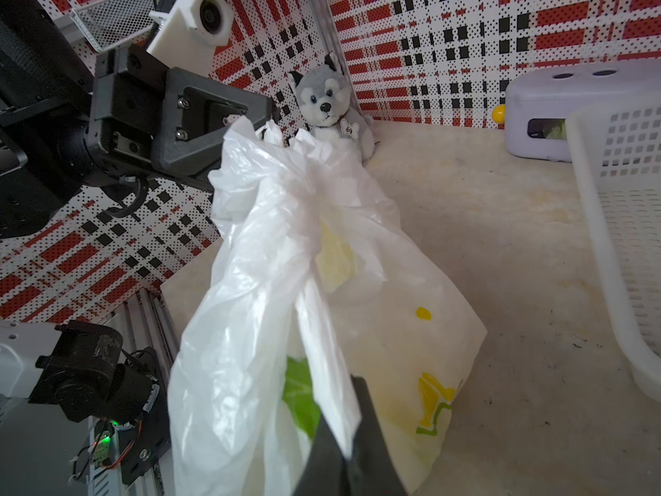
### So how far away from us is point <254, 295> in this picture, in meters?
about 0.096 m

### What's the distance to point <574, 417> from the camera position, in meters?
about 0.241 m

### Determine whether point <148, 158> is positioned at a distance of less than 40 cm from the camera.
yes

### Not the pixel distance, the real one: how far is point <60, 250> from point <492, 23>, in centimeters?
about 92.3 cm

